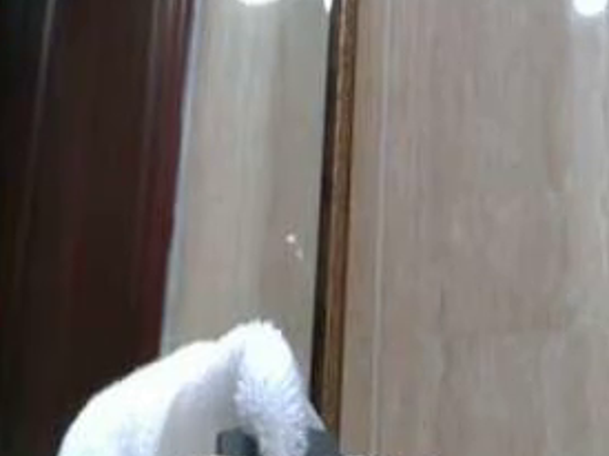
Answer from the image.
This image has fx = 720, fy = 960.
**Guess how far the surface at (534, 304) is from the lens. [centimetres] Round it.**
72 cm

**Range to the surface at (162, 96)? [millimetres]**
1102 mm

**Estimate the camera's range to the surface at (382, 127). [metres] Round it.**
0.86 m

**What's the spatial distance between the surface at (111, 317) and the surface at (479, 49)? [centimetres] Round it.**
71 cm

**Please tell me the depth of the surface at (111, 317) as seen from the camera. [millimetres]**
1206 mm

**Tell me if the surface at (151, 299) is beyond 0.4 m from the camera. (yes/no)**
Yes

